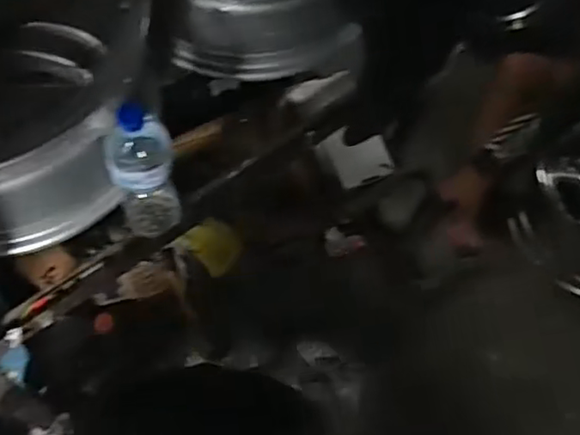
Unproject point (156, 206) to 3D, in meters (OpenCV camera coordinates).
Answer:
(-0.198, -0.016, 0.894)

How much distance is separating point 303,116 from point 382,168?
18.5 cm

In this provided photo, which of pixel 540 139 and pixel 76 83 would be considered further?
pixel 540 139

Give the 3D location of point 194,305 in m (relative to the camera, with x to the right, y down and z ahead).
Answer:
(-0.183, 0.169, 1.161)

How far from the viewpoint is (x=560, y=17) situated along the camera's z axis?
7.319 ft

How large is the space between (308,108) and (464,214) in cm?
65.2

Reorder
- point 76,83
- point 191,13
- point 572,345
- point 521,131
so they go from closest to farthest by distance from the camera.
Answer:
1. point 76,83
2. point 191,13
3. point 521,131
4. point 572,345

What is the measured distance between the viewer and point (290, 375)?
4.950ft

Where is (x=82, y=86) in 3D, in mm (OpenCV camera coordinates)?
(-253, -160, 727)

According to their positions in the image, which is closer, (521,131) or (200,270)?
(200,270)

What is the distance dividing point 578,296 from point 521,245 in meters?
0.194

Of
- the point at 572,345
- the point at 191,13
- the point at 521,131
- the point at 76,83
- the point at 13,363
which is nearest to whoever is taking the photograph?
the point at 76,83

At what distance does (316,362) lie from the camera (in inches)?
58.69

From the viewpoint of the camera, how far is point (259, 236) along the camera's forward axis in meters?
1.241

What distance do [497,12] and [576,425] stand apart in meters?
1.406

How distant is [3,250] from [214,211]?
0.340 metres

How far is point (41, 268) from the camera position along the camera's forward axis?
134.0cm

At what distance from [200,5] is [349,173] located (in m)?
0.430

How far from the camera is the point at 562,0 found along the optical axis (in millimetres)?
2177

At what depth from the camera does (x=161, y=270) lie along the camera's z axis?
1179mm

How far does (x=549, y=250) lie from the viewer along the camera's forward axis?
1706 millimetres

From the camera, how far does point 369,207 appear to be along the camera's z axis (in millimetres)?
1607

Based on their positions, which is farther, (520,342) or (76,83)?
(520,342)
